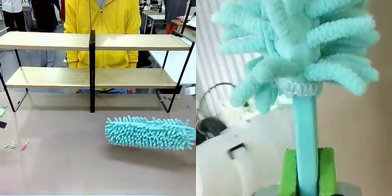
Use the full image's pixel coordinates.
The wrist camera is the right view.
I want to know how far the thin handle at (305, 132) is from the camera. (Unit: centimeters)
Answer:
Estimated at 11.4 centimeters.
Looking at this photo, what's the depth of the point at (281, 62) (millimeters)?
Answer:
99 millimeters.
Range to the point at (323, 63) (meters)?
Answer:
It's about 0.101 meters away.
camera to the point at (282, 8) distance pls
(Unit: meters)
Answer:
About 0.093 meters.
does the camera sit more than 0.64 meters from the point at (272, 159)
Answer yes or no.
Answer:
No.
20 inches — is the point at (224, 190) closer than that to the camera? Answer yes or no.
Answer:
Yes.
